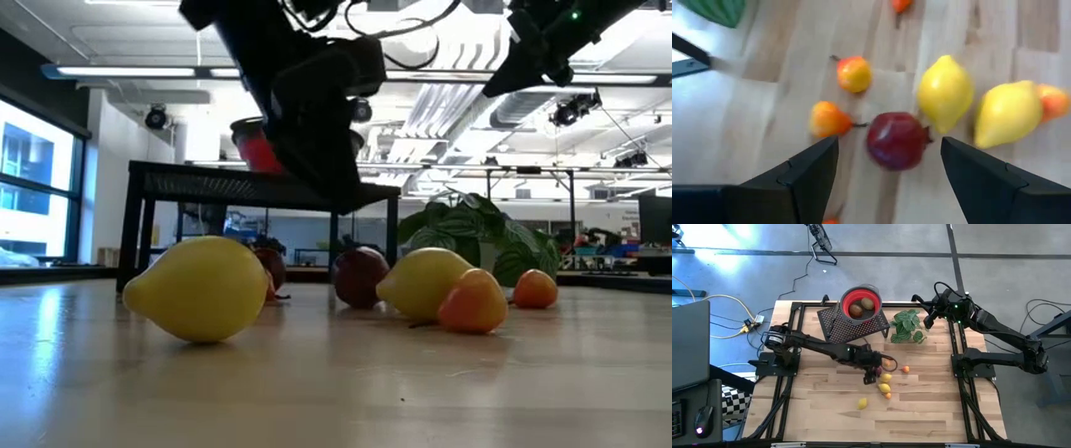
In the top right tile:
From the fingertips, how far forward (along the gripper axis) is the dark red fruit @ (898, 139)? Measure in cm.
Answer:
Approximately 2.4 centimetres.
